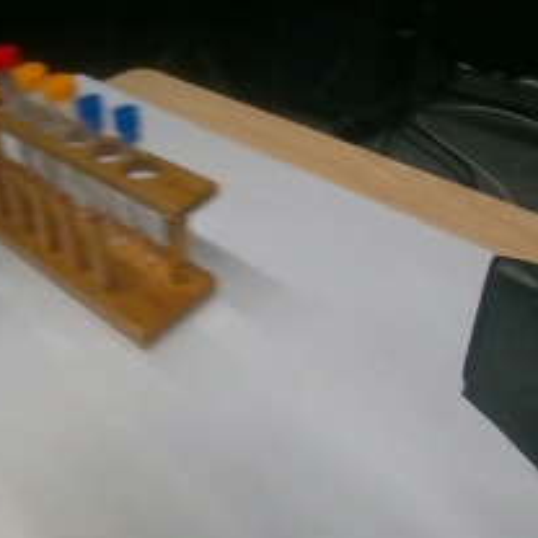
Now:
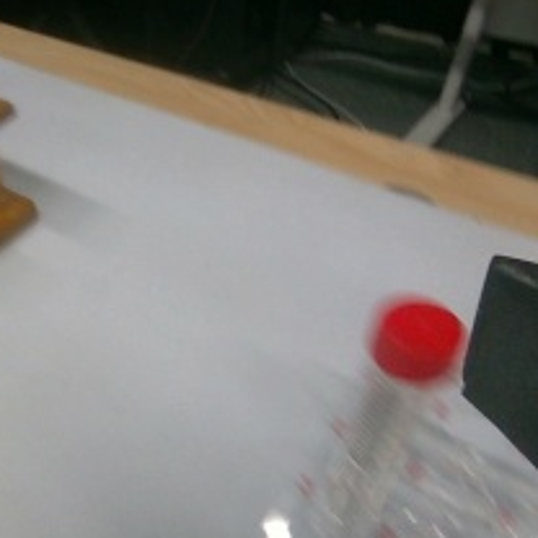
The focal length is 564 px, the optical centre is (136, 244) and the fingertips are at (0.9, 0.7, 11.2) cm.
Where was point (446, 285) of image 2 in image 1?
out of view
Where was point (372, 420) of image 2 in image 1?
out of view
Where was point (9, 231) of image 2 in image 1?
[189, 305]
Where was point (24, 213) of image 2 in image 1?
[203, 286]
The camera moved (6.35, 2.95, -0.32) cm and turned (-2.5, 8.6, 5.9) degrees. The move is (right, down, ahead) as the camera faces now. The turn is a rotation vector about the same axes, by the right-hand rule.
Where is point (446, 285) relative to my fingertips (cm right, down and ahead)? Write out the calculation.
In image 1: out of view, so can't triangulate
Depth by eye ≈ 31.4 cm
Right of the camera = (x − centre x) × depth / focal length = (446 − 136) × 31.4 / 564 = 17.3 cm
Down from the camera = (y − centre y) × depth / focal length = (285 − 244) × 31.4 / 564 = 2.3 cm
From the fingertips = (right, down, depth) − fingertips = (17.3, 2.3, 31.4) − (0.9, 0.7, 11.2) = (16.4, 1.6, 20.2) cm
Between the fingers? no
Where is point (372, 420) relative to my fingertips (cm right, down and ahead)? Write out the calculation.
In image 1: out of view, so can't triangulate
Depth by eye ≈ 15.7 cm
Right of the camera = (x − centre x) × depth / focal length = (372 − 136) × 15.7 / 564 = 6.6 cm
Down from the camera = (y − centre y) × depth / focal length = (420 − 244) × 15.7 / 564 = 4.9 cm
From the fingertips = (right, down, depth) − fingertips = (6.6, 4.9, 15.7) − (0.9, 0.7, 11.2) = (5.7, 4.2, 4.5) cm
Between the fingers? no
